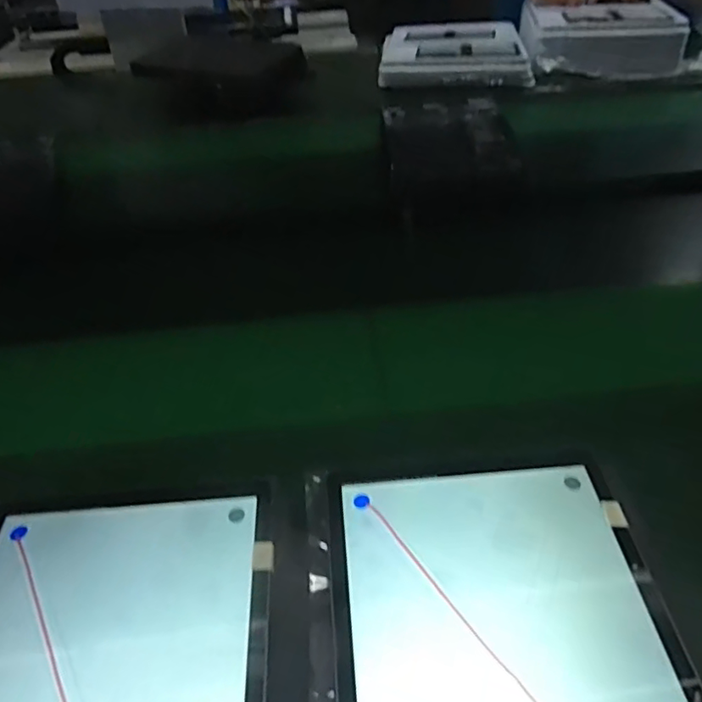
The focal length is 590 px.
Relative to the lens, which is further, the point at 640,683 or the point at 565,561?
the point at 565,561

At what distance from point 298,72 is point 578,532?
88.3 cm

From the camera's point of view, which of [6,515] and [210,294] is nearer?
[6,515]

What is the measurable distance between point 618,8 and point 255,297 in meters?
0.848

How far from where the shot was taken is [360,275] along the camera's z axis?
704 mm

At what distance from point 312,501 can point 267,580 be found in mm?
55

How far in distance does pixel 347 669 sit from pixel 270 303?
1.803ft

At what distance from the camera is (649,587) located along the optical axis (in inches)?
11.87

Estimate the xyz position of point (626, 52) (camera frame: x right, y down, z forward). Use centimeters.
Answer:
(43.6, -47.2, 93.1)

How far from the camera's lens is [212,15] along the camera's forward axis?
1.176 metres

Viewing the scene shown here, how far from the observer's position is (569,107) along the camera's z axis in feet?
3.220

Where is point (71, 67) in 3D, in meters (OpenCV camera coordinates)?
(-0.584, -0.593, 1.231)

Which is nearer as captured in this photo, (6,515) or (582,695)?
(582,695)

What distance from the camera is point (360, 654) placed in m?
0.285

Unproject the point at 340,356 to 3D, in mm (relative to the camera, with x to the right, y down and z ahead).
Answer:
(-9, 5, 503)

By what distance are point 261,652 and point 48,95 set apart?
132.6 cm

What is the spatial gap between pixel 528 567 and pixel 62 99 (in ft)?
4.426

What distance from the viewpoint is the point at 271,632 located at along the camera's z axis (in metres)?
0.295

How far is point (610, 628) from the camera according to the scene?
288 millimetres

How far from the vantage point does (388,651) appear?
0.939ft

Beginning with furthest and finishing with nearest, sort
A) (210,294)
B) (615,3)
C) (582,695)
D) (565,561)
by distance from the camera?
(615,3) → (210,294) → (565,561) → (582,695)

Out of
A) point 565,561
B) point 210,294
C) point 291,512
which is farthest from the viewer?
point 210,294

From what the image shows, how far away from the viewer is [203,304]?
77.0cm
